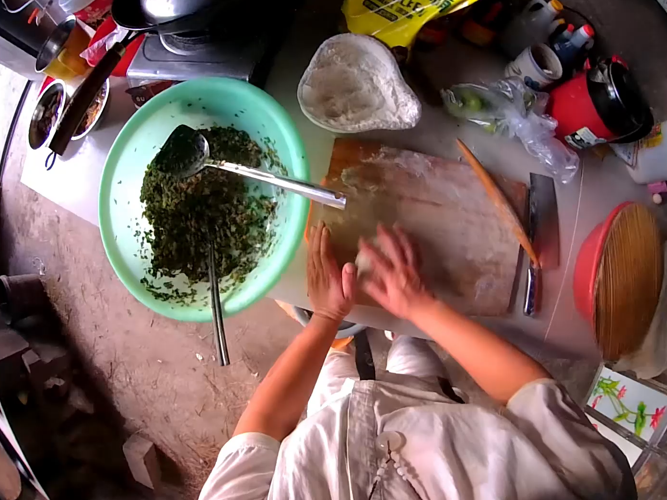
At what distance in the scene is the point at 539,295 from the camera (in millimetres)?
524

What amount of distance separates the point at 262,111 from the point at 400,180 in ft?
0.854

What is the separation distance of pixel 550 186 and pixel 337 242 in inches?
19.49

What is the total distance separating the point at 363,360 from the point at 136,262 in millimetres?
443

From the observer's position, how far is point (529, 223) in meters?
0.522

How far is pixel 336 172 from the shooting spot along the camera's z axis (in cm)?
48.9

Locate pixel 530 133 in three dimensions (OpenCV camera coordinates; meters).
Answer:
(0.350, -0.207, 0.409)

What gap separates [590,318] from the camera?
41.0cm

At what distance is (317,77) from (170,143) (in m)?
0.282

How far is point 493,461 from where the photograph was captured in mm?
170

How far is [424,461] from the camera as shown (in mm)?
205

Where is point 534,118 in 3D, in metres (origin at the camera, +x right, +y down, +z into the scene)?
(0.361, -0.237, 0.403)

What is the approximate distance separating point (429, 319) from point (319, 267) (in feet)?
0.604

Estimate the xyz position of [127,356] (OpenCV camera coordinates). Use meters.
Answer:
(-1.221, 0.634, 1.326)

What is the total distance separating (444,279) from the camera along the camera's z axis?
49.6 centimetres

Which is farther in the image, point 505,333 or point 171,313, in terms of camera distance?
point 505,333

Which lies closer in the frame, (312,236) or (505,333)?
(312,236)

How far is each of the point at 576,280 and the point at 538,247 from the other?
15.7 cm

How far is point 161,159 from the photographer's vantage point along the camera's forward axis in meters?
0.443

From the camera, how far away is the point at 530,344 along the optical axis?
0.555 m
